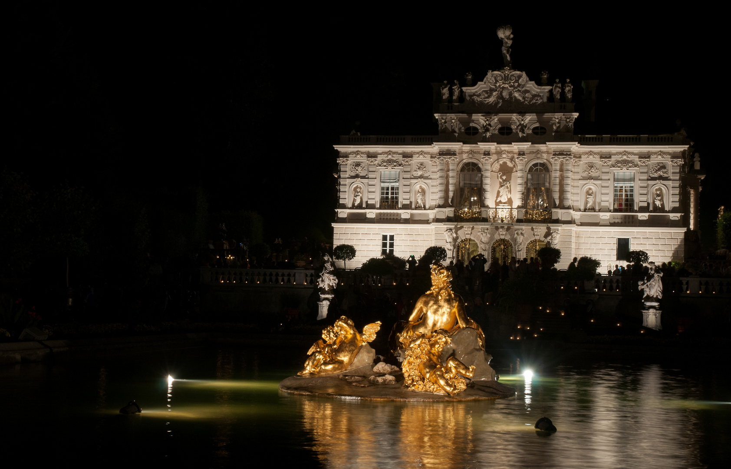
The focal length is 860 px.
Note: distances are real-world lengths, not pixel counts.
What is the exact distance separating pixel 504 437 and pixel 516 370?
7924 mm

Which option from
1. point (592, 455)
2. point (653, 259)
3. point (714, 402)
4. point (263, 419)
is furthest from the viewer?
point (653, 259)

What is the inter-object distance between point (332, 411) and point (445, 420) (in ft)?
5.47

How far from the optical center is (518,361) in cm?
2011

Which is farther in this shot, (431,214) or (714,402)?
(431,214)

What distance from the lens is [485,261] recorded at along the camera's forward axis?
31.0 m

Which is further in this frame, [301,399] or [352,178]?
[352,178]

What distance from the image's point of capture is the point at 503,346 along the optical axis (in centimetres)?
2255

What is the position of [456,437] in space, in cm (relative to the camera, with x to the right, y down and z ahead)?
(107, 239, 1017)

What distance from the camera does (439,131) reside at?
43438 mm

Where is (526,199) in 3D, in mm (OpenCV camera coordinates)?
(8017, -1742, 42938)

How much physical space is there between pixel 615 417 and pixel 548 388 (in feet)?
10.2

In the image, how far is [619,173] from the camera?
42750 mm

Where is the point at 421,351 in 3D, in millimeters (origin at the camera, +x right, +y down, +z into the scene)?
(833, 1740, 12859)

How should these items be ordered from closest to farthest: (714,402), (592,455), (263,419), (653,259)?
1. (592,455)
2. (263,419)
3. (714,402)
4. (653,259)

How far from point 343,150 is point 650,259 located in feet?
53.3

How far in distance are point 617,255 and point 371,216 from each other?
12355 mm

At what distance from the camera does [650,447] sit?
9.86m

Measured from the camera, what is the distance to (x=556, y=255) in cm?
3894

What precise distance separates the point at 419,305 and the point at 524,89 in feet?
101

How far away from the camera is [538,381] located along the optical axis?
15.9 metres

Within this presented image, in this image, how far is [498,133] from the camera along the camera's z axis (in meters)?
43.0

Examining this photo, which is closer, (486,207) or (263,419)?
(263,419)
